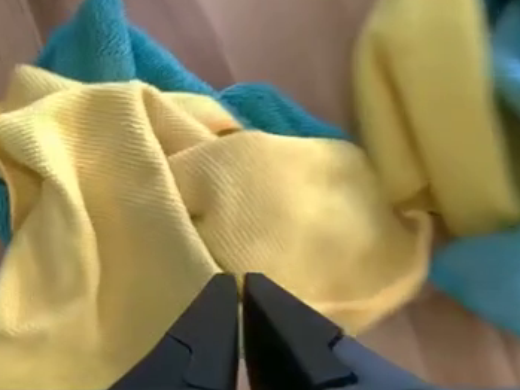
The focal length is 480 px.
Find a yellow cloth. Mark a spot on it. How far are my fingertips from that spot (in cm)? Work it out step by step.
Where the fingertips would meet: pixel (245, 294), depth ~ 10.9 cm
Yellow cloth: pixel (154, 201), depth ~ 18.3 cm
Ahead = object depth - fingertip depth = 18.3 - 10.9 = 7.4 cm
Right of the fingertips ~ -2.7 cm
Down from the fingertips ~ -2.2 cm
Total distance = sqrt(ahead**2 + right**2 + down**2) = sqrt(7.4**2 + (-2.7)**2 + (-2.2)**2) = 8.2 cm
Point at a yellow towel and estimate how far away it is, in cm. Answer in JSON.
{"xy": [465, 165], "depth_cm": 20.9}
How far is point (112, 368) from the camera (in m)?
0.204
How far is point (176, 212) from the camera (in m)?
0.179
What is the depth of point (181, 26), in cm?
25.6
